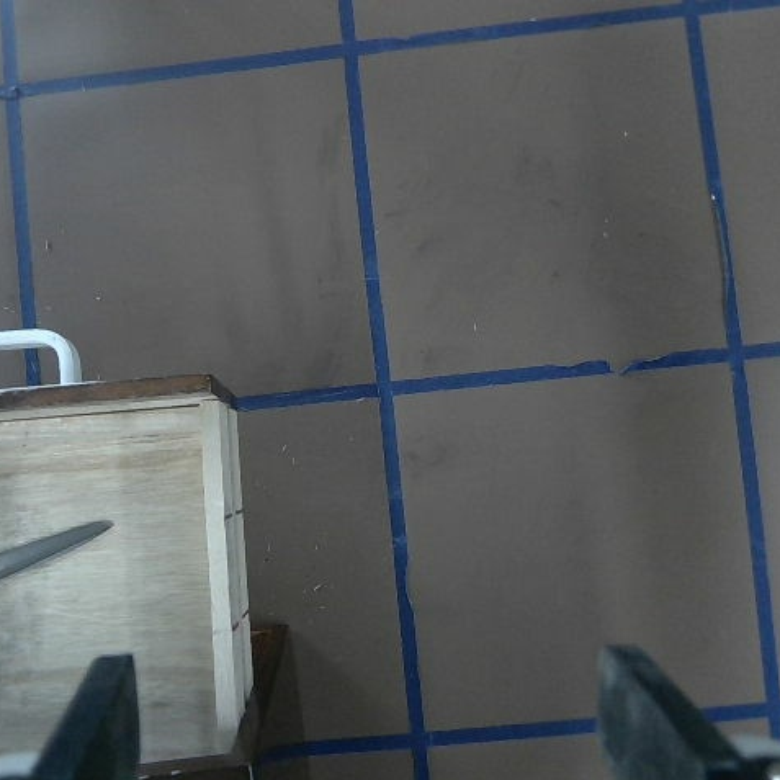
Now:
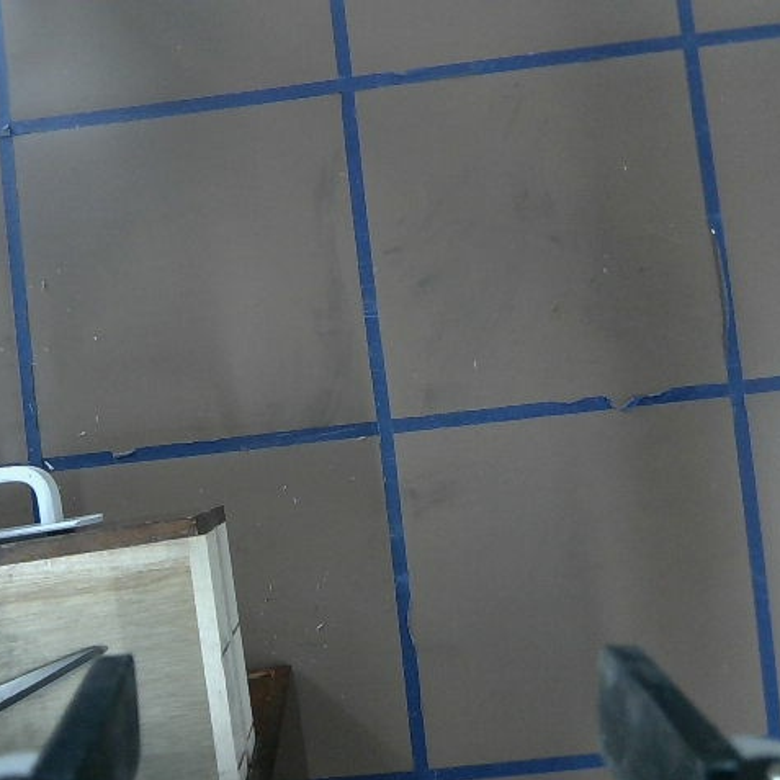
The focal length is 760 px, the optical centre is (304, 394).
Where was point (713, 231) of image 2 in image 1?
[713, 197]
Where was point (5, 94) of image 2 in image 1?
[12, 56]
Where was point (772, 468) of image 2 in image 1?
[771, 433]
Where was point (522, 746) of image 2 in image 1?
[518, 709]
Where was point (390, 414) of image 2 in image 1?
[389, 376]
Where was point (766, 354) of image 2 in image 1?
[765, 320]
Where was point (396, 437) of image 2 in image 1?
[395, 399]
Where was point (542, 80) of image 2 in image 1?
[544, 47]
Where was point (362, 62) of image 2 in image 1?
[365, 27]
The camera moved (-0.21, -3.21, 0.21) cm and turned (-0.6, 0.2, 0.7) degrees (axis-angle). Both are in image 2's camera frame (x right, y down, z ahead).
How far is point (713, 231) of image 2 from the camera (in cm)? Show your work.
Match in image 1: (713, 197)
Lens distortion: small
Corrected for the turn = (713, 197) rotated by (0.6, -0.2, -0.7) degrees = (708, 184)
Shift in y = 184 - 231 = -47 px
Pixels from centre = 184 - 394 = -210 px
Depth = (focal length * move down - pixels from centre * move ahead) / shift = (760 * (-3.21) - (-210) * 0.21) / (-47) = (-2439.6 - (-44.1)) / (-47) = -2395.5 / (-47) = 51.0 cm
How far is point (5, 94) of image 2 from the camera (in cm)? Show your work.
Match in image 1: (12, 56)
Lens distortion: small
Corrected for the turn = (12, 56) rotated by (0.6, -0.2, -0.7) degrees = (3, 50)
Shift in y = 50 - 94 = -44 px
Pixels from centre = 50 - 394 = -344 px
Depth = (focal length * move down - pixels from centre * move ahead) / shift = (760 * (-3.21) - (-344) * 0.21) / (-44) = (-2439.6 - (-72.24)) / (-44) = -2367.36 / (-44) = 53.8 cm
